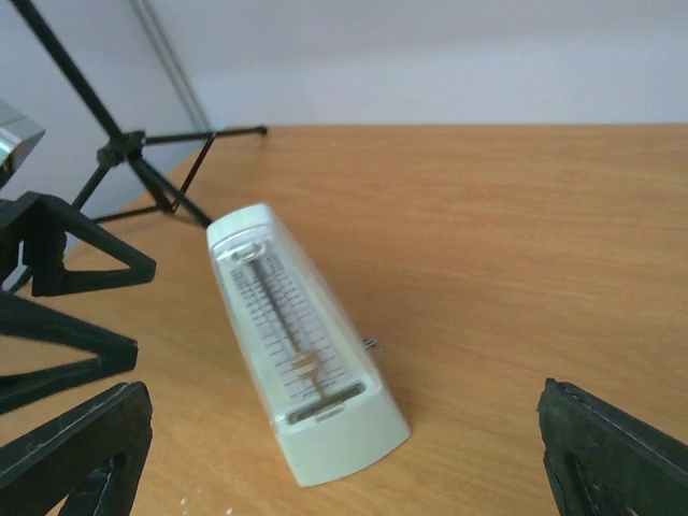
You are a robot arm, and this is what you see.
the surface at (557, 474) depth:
8.6 cm.
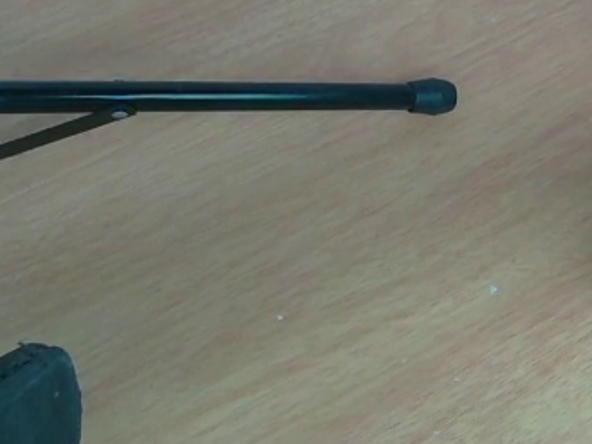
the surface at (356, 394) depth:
32.4 cm.
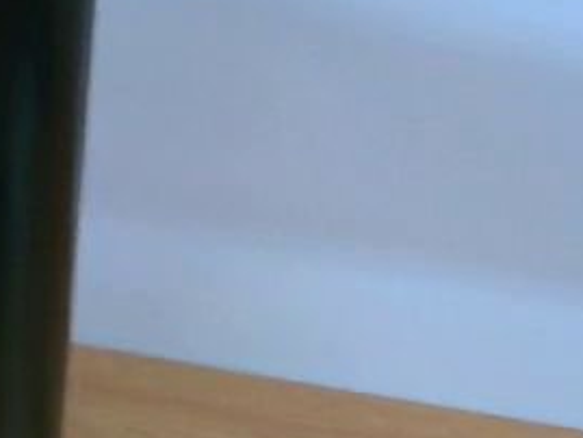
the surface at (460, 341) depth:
57.9 cm.
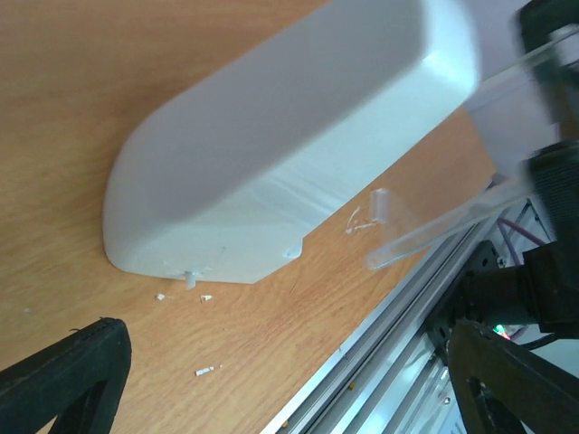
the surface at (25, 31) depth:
22.1 cm.
